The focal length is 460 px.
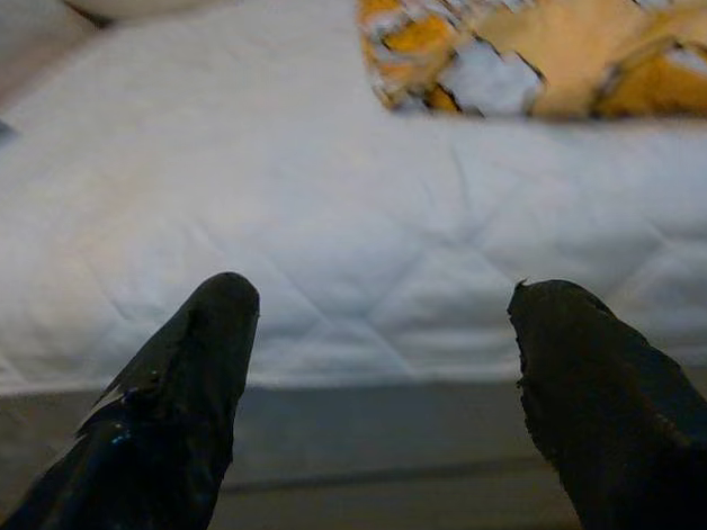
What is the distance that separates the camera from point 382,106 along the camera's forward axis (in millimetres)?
538

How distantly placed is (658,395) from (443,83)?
464 millimetres

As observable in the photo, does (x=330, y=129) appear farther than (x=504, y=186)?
Yes

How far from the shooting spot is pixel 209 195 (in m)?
0.472

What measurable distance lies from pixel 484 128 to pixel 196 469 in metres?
0.444

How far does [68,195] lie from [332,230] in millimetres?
344

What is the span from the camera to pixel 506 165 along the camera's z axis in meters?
0.409

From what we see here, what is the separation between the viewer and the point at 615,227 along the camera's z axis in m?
0.360

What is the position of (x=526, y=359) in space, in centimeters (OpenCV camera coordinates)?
(3.6, 2.0, 9.6)

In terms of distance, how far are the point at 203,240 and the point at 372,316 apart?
0.176 meters

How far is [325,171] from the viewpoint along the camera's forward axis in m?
0.461

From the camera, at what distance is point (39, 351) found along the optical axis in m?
0.413

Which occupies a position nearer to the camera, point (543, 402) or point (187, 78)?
point (543, 402)

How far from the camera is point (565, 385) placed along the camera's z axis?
79 mm

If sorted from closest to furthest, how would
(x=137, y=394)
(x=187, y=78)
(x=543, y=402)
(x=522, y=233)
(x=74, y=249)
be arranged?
(x=137, y=394) < (x=543, y=402) < (x=522, y=233) < (x=74, y=249) < (x=187, y=78)

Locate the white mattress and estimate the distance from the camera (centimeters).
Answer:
(329, 222), 41.1 centimeters

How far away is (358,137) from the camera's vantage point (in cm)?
49.6

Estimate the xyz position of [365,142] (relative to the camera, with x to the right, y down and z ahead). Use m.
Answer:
(0.013, -0.130, 0.485)
